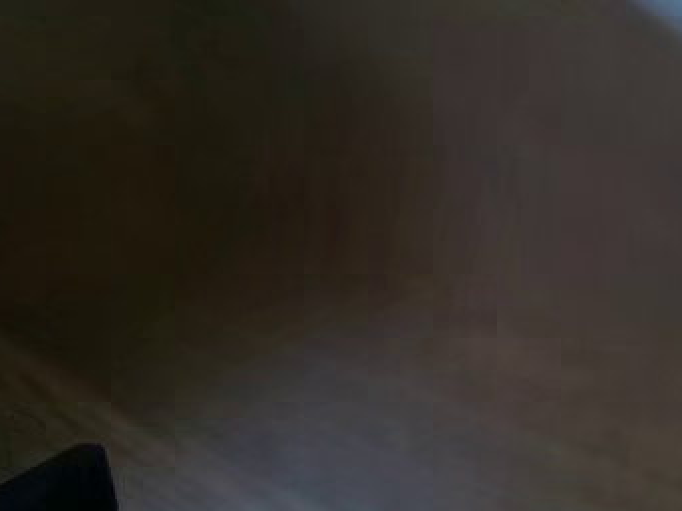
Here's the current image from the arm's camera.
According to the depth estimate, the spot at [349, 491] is 12in from the camera.
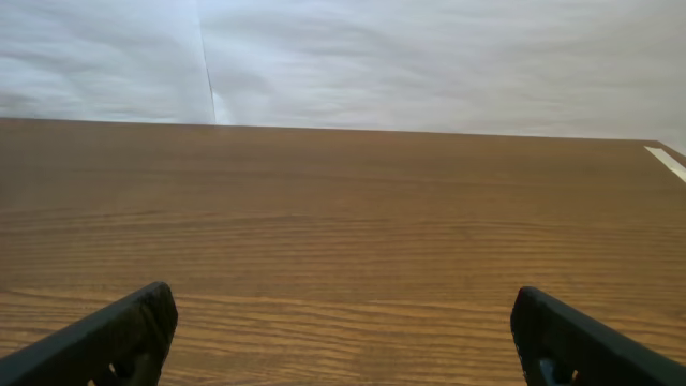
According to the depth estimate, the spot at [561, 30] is 21in from the camera.
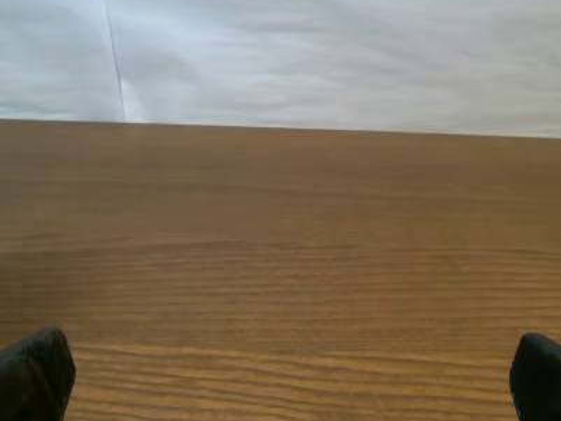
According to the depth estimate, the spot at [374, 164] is 22in from the camera.
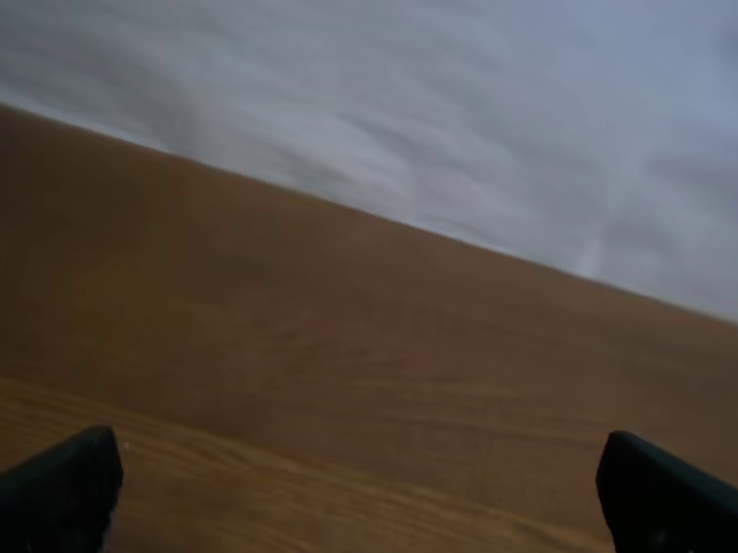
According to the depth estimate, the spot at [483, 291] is 22in from the camera.
